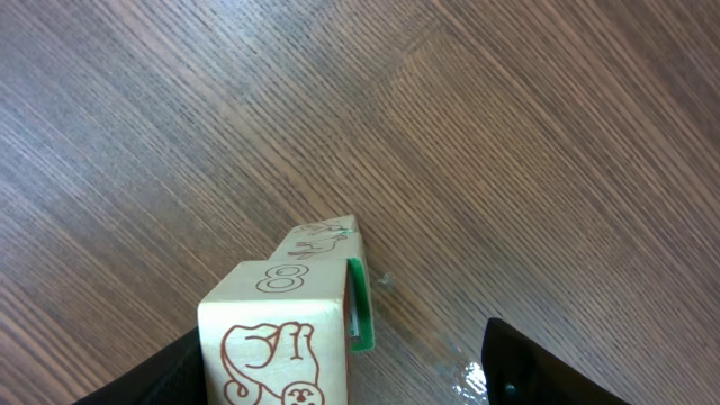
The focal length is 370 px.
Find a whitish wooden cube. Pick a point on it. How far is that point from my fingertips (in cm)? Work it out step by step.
Where the fingertips would meet: pixel (355, 335), depth ≈ 9.5 cm
Whitish wooden cube: pixel (273, 322), depth ≈ 7.0 cm
Ahead = object depth - fingertip depth = 7.0 - 9.5 = -2.5 cm
Right of the fingertips ≈ -1.6 cm
Down from the fingertips ≈ -1.1 cm
Straight-line distance = √(ahead² + right² + down²) = √((-2.5)² + (-1.6)² + (-1.1)²) = 3.2 cm
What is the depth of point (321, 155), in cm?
16.0
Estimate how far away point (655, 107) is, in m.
0.156
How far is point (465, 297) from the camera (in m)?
0.170
